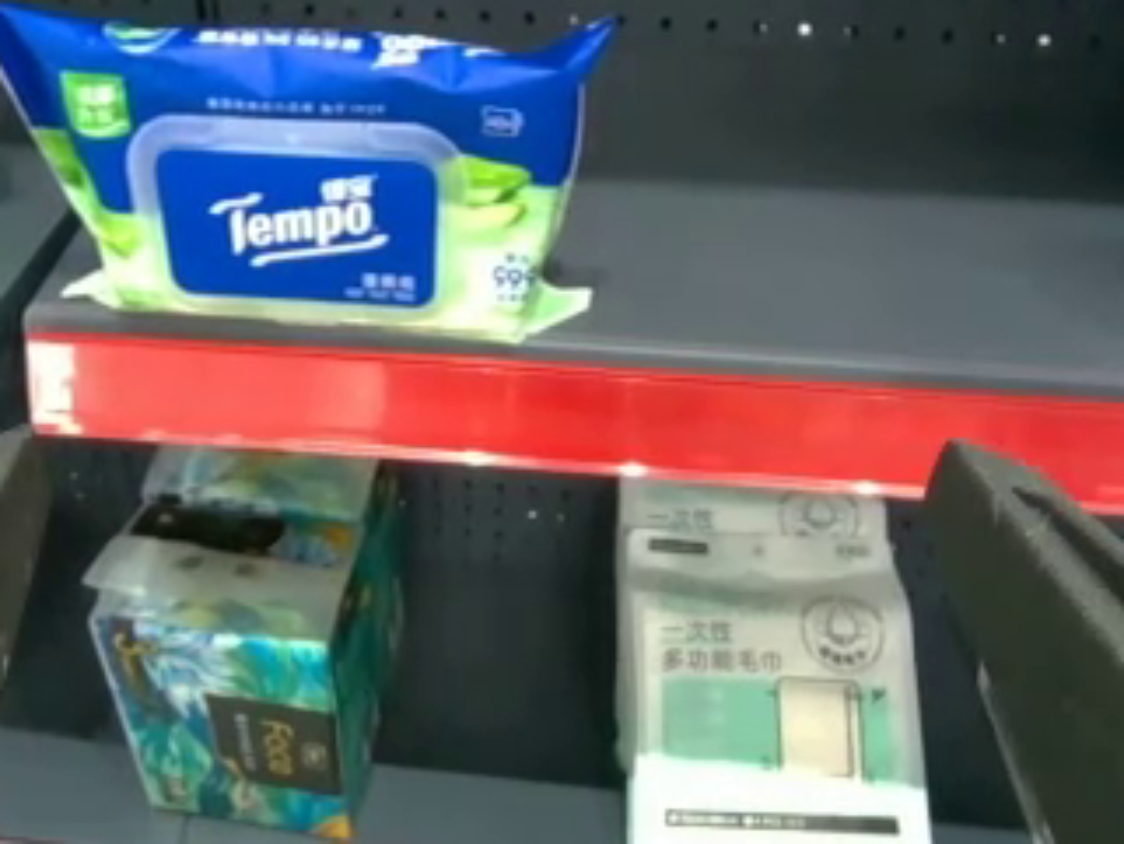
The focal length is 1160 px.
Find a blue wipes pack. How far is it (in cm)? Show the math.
Pixel: (313, 173)
Opposite edges: (53, 165), (568, 181)
Size in the image = sqrt((568 - 53)^2 + (181 - 165)^2) = 515 px
Actual size: about 17.6 cm
Depth = focal length * actual size / size in the image = 1160 * 17.6 / 515 = 39.6 cm
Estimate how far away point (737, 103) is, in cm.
58.1
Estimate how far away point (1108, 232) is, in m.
0.48
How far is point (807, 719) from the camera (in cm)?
68.4
